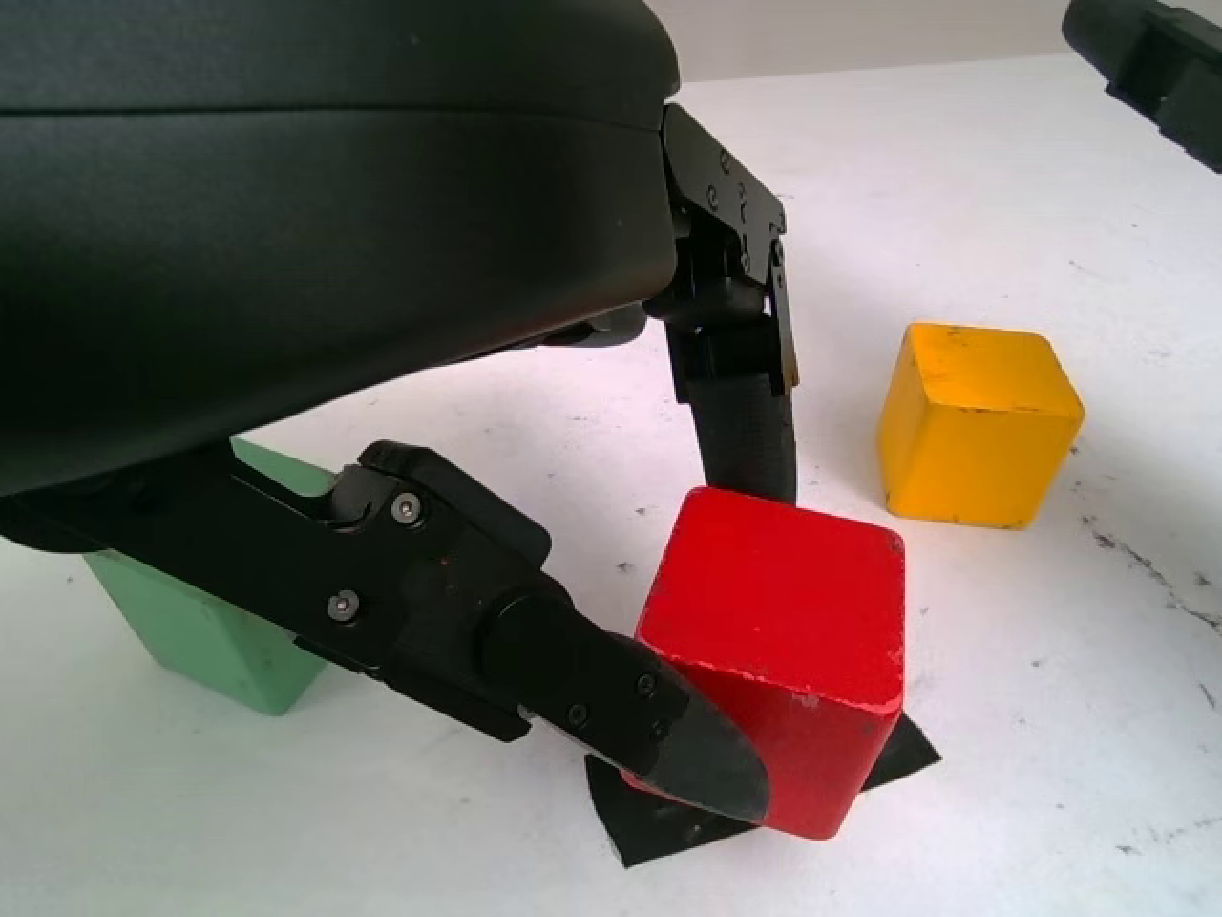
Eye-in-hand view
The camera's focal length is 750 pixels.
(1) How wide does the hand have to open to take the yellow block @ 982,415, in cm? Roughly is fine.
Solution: Approximately 6 cm.
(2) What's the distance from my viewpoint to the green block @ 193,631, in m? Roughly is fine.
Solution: The camera is 0.18 m from the green block @ 193,631.
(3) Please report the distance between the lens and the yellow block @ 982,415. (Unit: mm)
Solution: Maybe 214 mm.
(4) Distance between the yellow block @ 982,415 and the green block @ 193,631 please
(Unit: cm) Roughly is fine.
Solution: Roughly 22 cm in a straight line.
